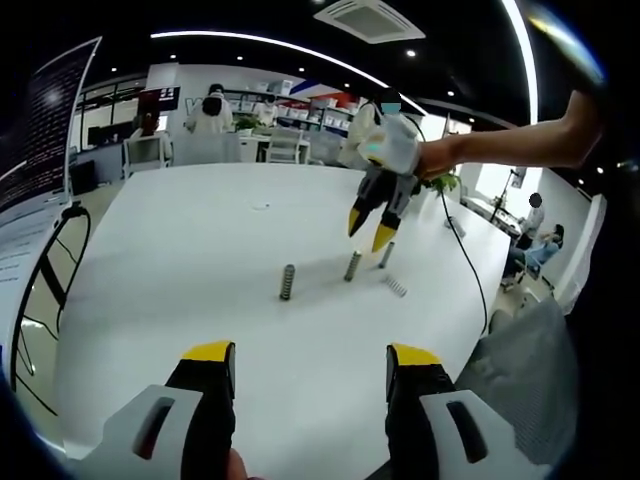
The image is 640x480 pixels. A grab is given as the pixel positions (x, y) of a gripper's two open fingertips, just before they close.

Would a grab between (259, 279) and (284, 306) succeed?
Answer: No

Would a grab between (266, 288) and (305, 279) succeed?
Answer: Yes

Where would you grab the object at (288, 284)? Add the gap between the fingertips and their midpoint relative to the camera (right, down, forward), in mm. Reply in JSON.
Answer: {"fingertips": [[274, 284], [299, 284]], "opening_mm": 35, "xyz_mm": [-38, 49, 288]}

